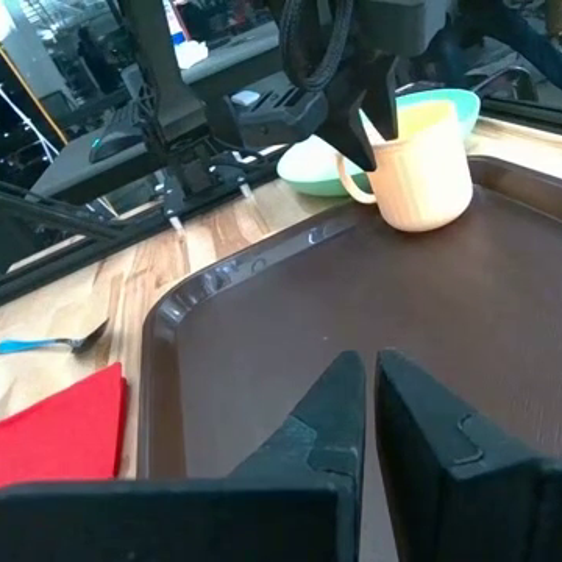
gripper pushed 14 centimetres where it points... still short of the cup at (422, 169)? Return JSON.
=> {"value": true}
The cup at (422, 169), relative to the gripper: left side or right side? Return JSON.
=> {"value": "right"}
